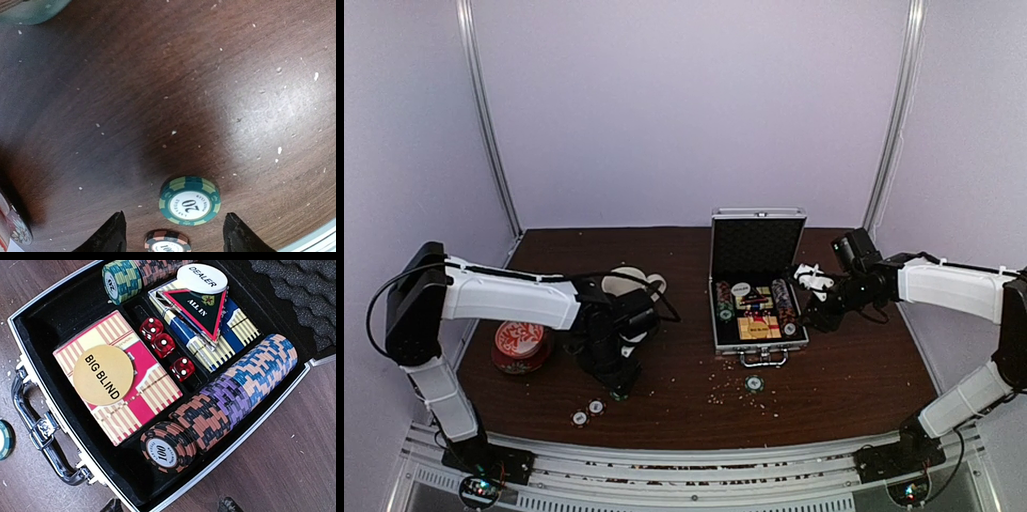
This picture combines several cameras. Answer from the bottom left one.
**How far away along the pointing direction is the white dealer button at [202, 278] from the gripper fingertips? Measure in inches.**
approx. 5.4 inches

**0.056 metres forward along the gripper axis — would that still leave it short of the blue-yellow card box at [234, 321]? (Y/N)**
Y

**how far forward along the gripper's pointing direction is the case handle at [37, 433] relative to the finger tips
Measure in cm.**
approx. 5.9 centimetres

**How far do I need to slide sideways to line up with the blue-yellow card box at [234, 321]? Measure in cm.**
5.8 centimetres to the right

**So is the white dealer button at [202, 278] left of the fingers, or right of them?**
right

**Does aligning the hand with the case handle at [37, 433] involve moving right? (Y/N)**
N

